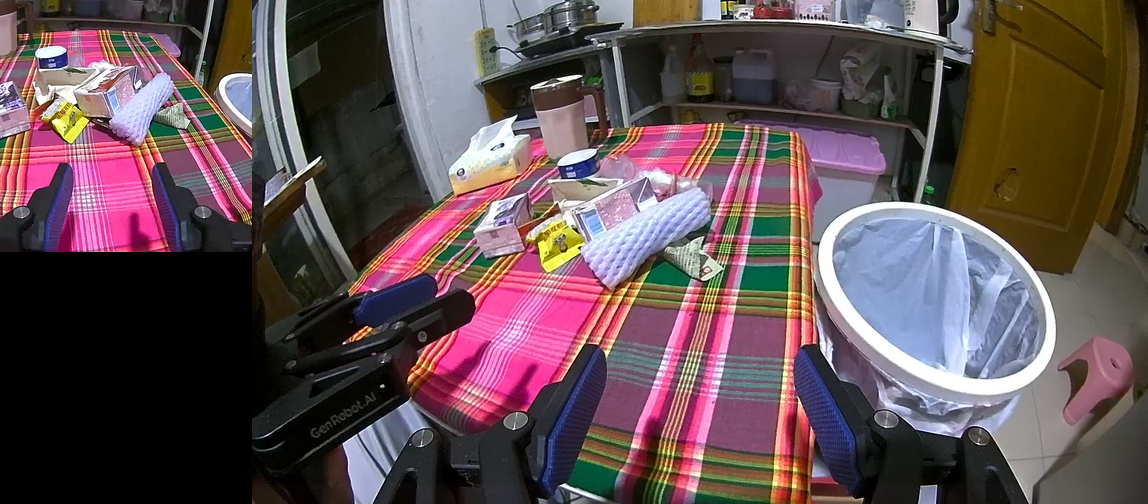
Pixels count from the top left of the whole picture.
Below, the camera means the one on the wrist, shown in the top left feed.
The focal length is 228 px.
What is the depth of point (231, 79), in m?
0.406
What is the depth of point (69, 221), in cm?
17.0
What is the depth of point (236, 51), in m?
1.134
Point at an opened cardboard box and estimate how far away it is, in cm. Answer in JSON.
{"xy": [109, 91], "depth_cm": 24.7}
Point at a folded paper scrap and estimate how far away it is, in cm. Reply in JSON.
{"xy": [172, 116], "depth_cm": 28.0}
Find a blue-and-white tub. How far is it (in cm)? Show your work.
Position in the image: (52, 58)
Edges: (36, 58), (67, 56)
Apparent size = √((67 - 36)² + (58 - 56)²) = 31 px
Actual size ≈ 4.4 cm
Distance from the camera = focal length · actual size / apparent size = 228 · 4.4 / 31 = 32.4 cm
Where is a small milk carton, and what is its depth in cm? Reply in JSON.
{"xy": [4, 109], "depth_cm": 23.2}
